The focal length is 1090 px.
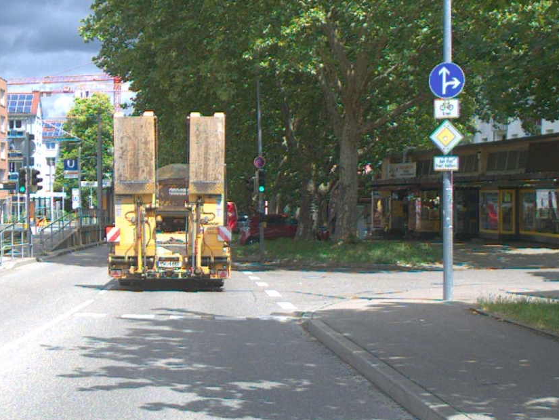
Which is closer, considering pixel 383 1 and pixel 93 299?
pixel 93 299

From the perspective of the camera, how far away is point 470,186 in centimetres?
4649

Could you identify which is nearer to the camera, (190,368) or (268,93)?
(190,368)

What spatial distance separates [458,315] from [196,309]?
4754mm

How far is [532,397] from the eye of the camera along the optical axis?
8658 millimetres

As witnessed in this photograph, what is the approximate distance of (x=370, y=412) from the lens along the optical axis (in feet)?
29.5

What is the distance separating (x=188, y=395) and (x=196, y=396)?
0.11 metres

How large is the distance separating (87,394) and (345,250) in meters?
28.8

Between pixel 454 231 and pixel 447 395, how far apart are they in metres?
44.0

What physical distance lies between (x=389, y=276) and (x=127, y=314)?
41.8 feet

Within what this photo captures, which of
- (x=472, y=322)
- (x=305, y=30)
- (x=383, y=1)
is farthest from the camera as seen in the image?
(x=383, y=1)

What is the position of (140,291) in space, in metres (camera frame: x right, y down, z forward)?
(-2.88, 1.61, 22.60)

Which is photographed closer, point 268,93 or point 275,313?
point 275,313

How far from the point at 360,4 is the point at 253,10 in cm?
304

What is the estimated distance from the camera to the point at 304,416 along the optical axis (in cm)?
866

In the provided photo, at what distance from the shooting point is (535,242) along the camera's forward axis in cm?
4327

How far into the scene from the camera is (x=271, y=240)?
48472 millimetres

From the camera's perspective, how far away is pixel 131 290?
23357 millimetres

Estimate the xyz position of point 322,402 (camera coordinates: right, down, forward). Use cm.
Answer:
(36, 155, 937)

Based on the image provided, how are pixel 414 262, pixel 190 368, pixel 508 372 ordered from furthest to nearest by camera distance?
1. pixel 414 262
2. pixel 190 368
3. pixel 508 372

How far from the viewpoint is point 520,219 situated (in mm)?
44726

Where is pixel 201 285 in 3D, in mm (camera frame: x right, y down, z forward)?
(-1793, 1645, 25163)

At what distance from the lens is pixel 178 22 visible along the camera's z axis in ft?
110
